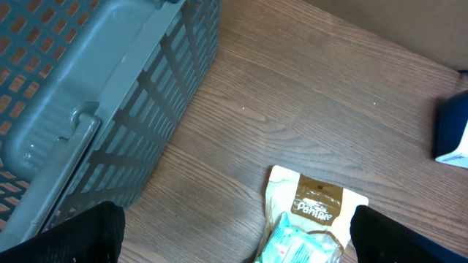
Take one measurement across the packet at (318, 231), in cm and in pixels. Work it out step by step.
Actual size ≈ 12.6 cm
Endpoints: (265, 214), (348, 241)
Apparent size = √((348 - 265)² + (241 - 214)²) = 87 px
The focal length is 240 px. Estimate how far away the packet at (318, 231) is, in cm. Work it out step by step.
Distance from the camera = focal length · actual size / apparent size = 240 · 12.6 / 87 = 34.8 cm
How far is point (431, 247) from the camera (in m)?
0.062
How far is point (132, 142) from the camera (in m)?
0.230
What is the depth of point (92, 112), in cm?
14.5
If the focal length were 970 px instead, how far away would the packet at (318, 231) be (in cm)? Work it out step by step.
Distance from the camera = focal length · actual size / apparent size = 970 · 12.6 / 87 = 140.5 cm
